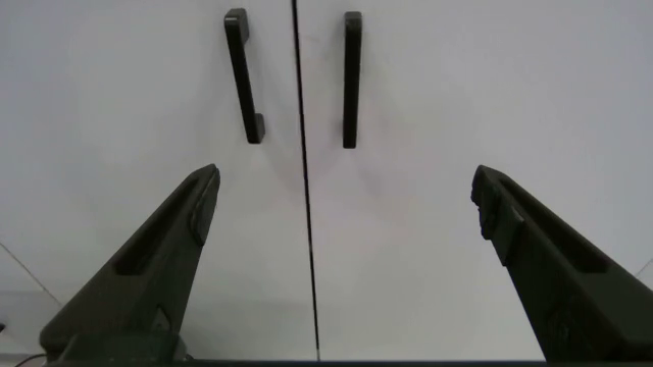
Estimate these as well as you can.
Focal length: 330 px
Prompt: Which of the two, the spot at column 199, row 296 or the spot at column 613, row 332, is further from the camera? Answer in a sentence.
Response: For the spot at column 199, row 296 versus the spot at column 613, row 332, the deeper object is the spot at column 199, row 296.

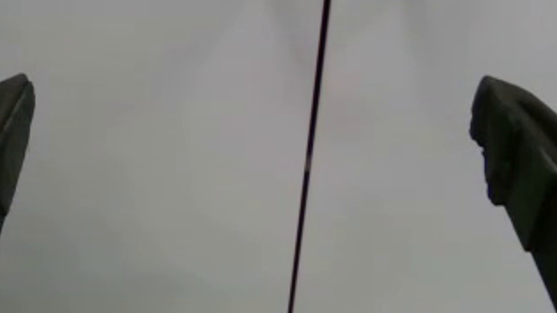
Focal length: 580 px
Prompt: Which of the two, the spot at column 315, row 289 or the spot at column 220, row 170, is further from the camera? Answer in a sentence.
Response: For the spot at column 315, row 289 versus the spot at column 220, row 170, the deeper object is the spot at column 315, row 289.

